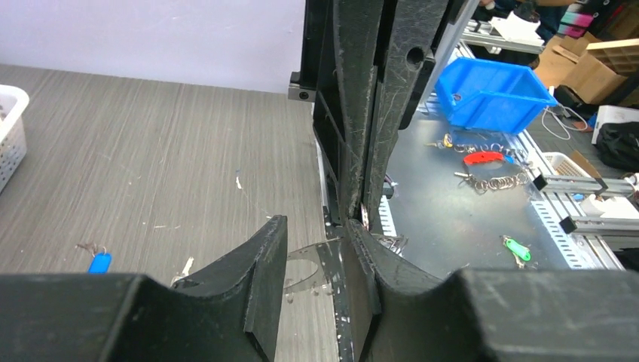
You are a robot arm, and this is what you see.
width (the blue bin)	7.2 inches
more distant of the blue bin / the basket at pixel (14, 98)	The blue bin
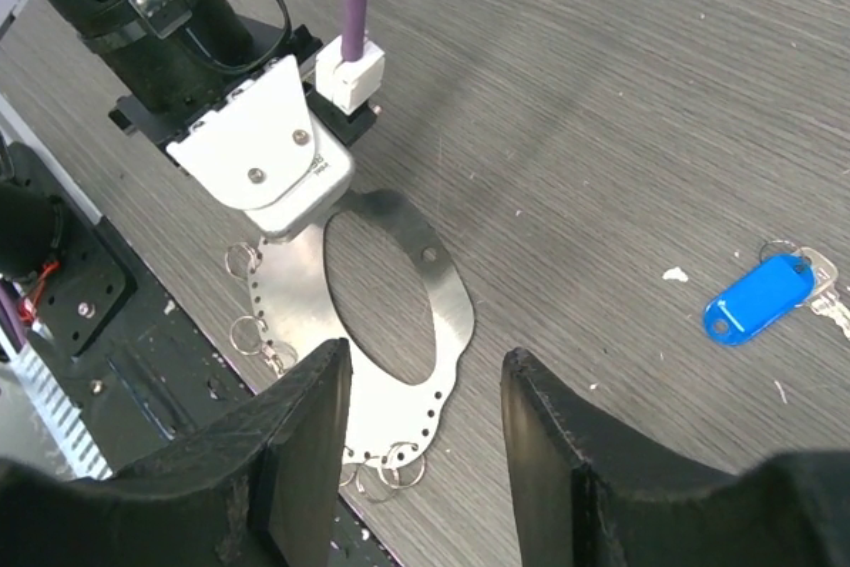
width (the blue-headed key at pixel (772, 289))	0.9 inches
